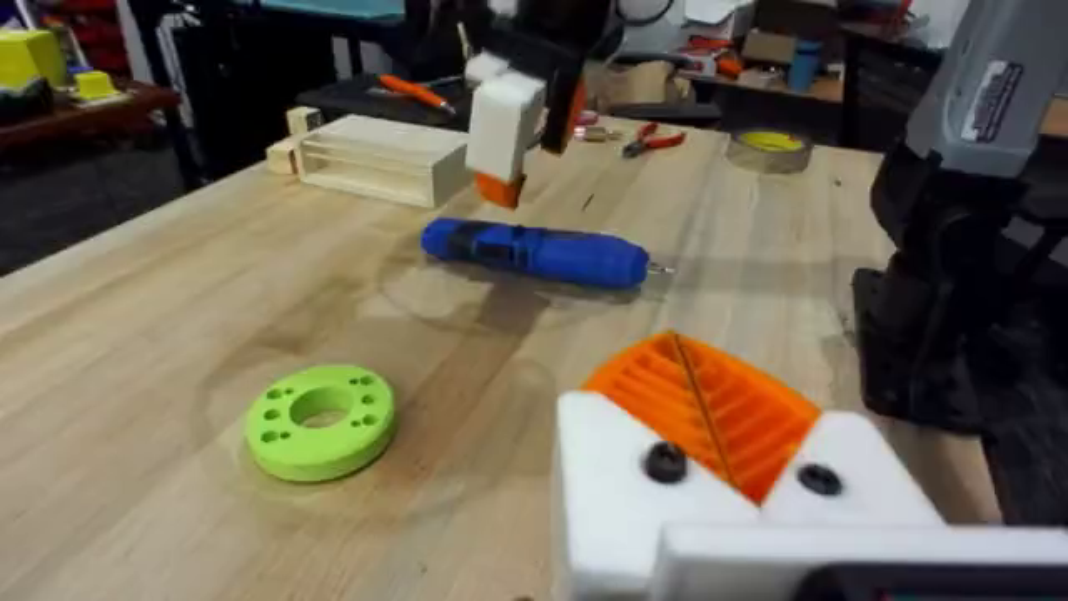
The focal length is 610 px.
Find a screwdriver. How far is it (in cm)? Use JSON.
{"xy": [538, 251], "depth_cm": 52.3}
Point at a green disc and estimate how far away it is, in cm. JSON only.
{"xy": [321, 419], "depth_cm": 38.9}
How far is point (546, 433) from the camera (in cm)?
38.8
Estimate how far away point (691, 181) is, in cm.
75.7
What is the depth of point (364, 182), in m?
0.698
